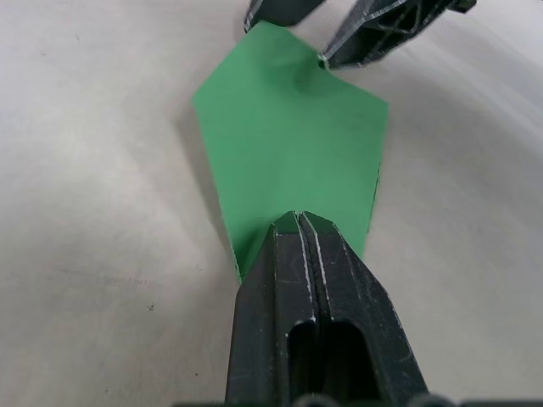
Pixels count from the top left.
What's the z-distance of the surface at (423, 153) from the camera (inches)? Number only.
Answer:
5.7
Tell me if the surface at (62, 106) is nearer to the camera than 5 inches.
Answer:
yes
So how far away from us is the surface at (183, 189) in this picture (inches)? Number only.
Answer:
3.9
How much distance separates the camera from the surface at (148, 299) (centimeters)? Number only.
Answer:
8.1
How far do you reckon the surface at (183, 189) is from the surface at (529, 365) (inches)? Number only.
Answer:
4.7
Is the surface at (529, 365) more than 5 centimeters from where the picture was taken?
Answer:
yes
